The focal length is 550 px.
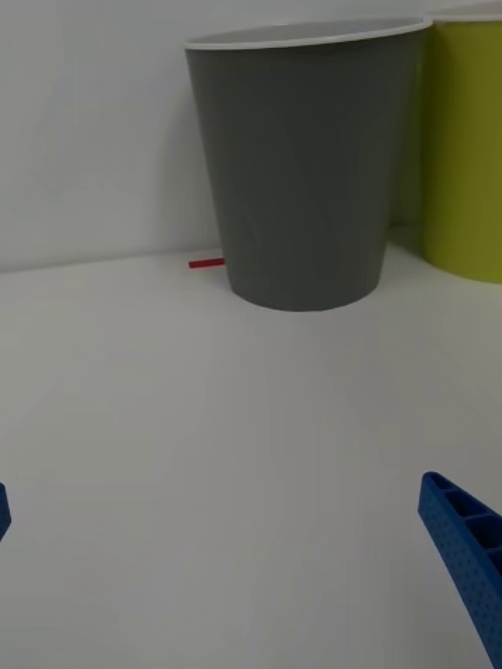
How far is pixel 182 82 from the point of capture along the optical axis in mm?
563

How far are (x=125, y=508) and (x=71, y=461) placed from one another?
2.46 inches

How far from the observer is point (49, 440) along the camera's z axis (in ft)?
1.271

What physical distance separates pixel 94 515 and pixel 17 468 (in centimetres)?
7.7

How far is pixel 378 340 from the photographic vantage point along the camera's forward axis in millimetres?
473

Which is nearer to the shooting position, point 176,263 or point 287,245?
point 287,245

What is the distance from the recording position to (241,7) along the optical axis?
0.536 meters

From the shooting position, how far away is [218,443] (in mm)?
377

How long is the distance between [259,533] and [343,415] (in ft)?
0.389

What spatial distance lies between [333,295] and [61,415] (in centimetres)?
26.2

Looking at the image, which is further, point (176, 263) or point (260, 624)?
point (176, 263)

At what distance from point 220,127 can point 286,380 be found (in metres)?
0.210

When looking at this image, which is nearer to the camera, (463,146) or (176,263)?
(463,146)

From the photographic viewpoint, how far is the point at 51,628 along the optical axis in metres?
0.262

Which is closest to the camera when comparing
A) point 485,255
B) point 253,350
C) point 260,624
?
point 260,624

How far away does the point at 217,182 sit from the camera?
492mm

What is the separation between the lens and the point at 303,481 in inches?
13.48

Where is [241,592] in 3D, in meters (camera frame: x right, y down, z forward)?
(-0.005, 0.130, 0.276)

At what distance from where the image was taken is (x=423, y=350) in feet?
1.494

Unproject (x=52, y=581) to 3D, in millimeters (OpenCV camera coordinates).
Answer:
(-105, 131, 286)

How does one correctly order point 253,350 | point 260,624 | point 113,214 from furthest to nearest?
1. point 113,214
2. point 253,350
3. point 260,624

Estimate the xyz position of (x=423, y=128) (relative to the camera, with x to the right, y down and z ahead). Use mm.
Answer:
(165, -197, 538)

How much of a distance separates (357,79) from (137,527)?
0.340 metres
